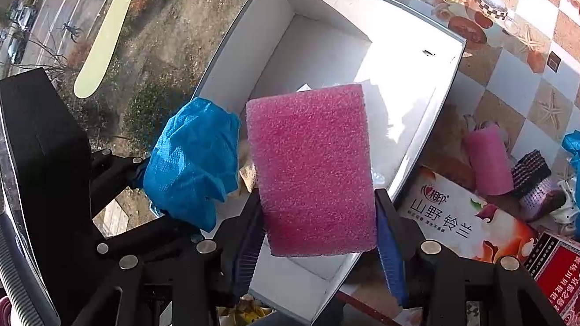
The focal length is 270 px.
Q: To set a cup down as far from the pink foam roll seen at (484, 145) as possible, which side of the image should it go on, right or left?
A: Left.
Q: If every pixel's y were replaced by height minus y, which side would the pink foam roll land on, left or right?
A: Right.
